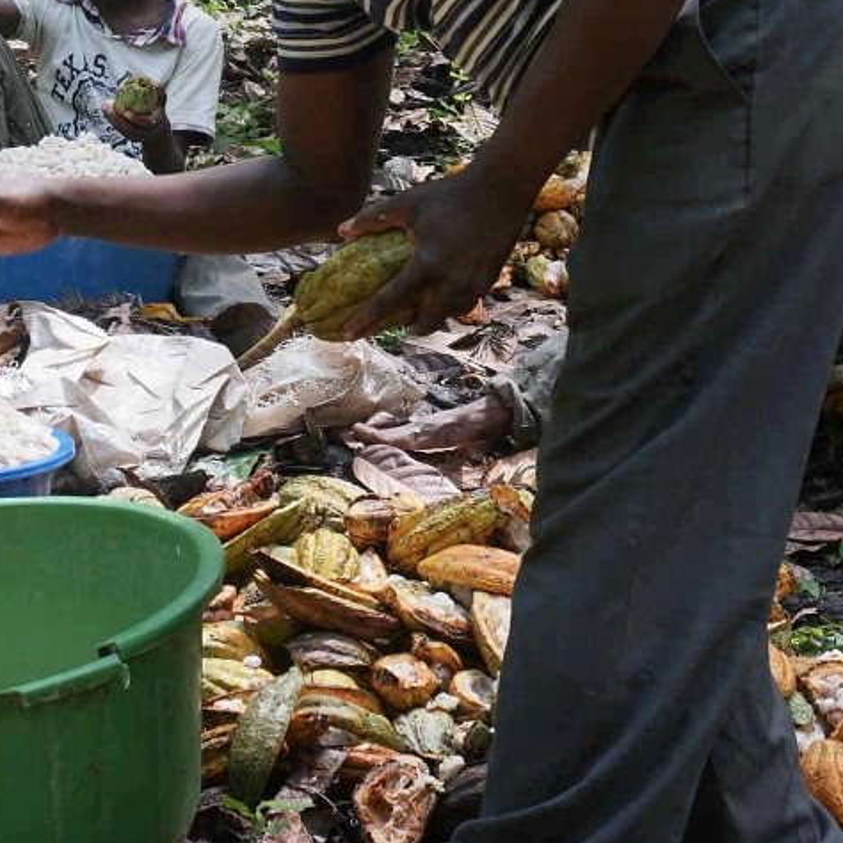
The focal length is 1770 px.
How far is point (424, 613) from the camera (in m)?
2.719
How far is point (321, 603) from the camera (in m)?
2.699
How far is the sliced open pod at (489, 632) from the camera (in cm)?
268.0
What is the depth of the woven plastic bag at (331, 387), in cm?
359.6
